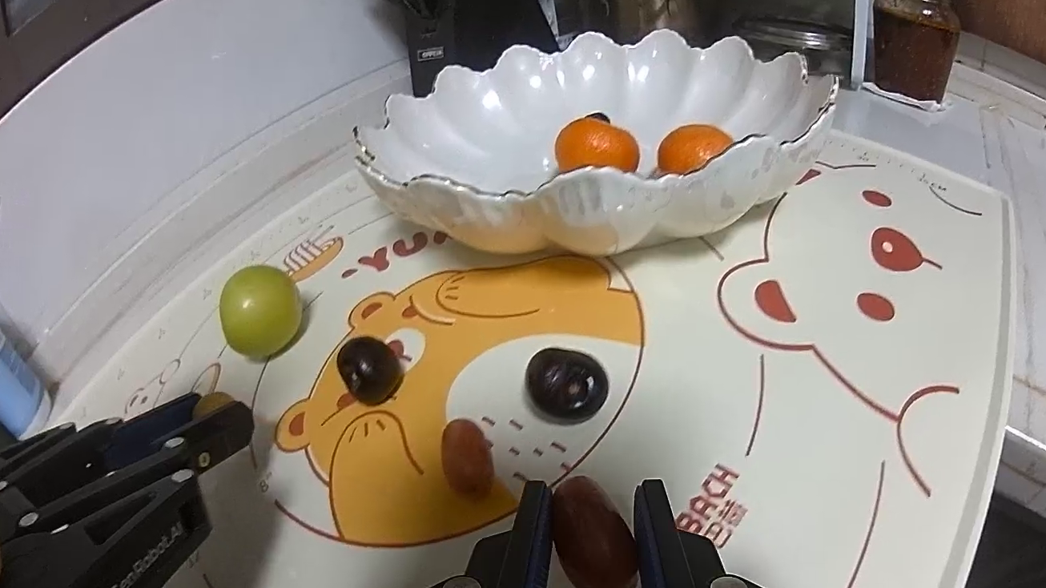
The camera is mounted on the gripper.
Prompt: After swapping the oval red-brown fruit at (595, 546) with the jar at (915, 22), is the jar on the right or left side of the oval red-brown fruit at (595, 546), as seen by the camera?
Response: left

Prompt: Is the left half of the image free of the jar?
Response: yes

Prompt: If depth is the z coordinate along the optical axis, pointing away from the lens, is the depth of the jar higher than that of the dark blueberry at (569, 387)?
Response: yes

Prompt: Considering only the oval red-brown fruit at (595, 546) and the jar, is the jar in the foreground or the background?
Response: the background

